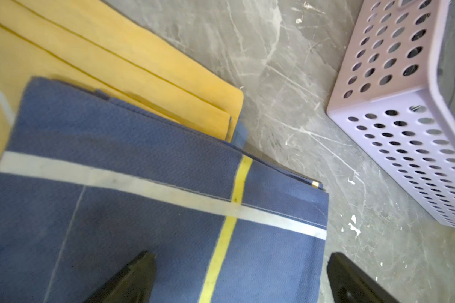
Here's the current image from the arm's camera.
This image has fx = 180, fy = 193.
The gripper's remaining advance to be level with the cloth located at (x=112, y=183) is 0.5 inches.
Getting the fingertips onto the basket located at (x=387, y=106) requires moving 4.4 inches to the right, 2.3 inches up and 3.0 inches forward.
The gripper is lined up with the cloth located at (x=112, y=183) once it moves 2.4 inches to the left and 1.5 inches up.
